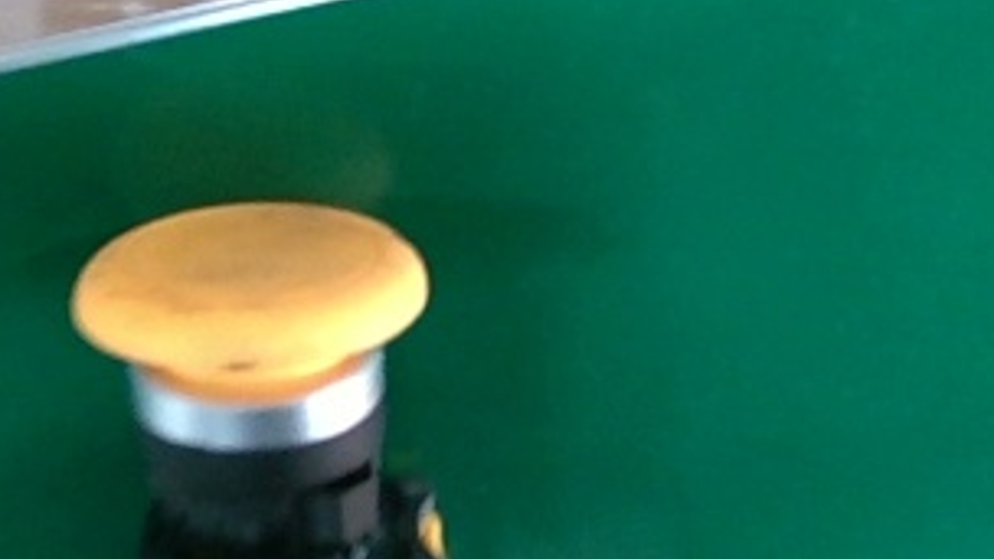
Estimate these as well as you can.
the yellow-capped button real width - 3.9 centimeters.
